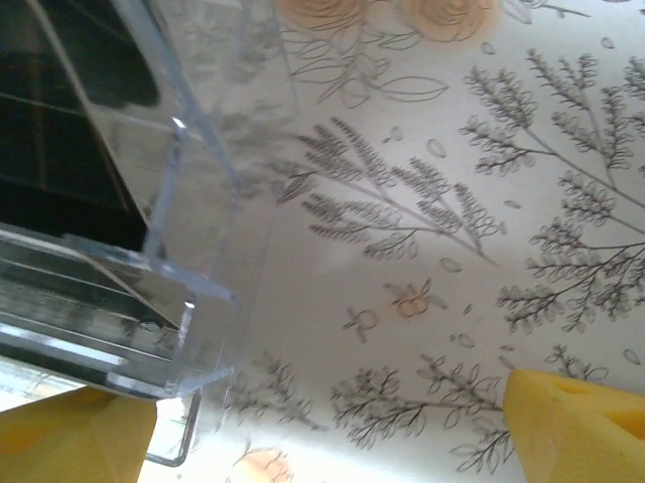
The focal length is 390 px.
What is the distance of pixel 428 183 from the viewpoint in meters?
0.123

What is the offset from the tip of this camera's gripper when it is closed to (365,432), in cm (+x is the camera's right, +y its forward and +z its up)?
(1.1, 2.7, -2.3)

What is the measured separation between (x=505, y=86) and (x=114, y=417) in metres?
0.139

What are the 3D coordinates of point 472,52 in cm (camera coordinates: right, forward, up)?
(4.7, 12.5, 6.1)

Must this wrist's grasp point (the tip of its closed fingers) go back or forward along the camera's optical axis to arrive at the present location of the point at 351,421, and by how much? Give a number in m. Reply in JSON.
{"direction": "forward", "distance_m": 0.027}

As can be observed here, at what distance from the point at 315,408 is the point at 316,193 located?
0.218 feet

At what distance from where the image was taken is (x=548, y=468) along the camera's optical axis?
7.7 centimetres

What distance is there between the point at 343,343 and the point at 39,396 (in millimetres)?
98

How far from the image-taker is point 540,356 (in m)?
0.119

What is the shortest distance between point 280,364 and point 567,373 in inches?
3.46

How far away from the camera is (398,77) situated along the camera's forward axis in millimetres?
126

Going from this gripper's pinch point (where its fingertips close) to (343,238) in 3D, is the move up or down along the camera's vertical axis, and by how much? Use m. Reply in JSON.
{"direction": "up", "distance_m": 0.036}

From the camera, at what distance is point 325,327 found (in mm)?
122

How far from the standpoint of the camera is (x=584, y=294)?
0.120m

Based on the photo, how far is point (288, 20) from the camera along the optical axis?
0.128 metres

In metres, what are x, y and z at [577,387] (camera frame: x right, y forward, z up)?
(0.051, 0.079, -0.030)

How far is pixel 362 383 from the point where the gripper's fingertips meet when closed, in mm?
30

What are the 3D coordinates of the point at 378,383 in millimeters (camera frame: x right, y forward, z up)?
(16, 121, -44)

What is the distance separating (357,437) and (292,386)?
25 mm

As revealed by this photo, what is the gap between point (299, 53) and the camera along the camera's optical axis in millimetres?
127

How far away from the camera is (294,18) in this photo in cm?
12.8

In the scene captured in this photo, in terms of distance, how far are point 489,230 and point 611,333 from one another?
48 mm
